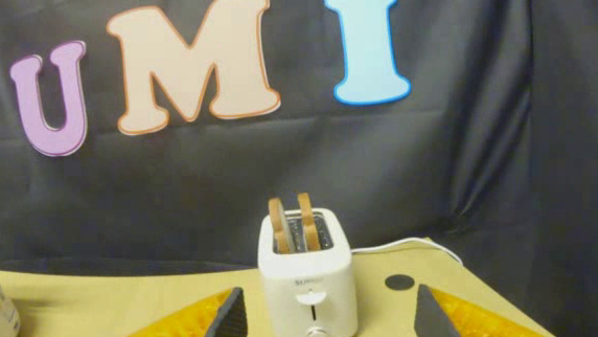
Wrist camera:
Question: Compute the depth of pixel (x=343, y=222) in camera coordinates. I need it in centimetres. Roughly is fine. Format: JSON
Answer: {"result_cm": 75}

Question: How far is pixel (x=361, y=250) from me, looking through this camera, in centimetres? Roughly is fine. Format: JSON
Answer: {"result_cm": 70}

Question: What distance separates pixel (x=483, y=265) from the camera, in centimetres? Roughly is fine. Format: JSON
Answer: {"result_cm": 76}

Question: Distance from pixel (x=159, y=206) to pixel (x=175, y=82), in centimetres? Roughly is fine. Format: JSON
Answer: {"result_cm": 33}

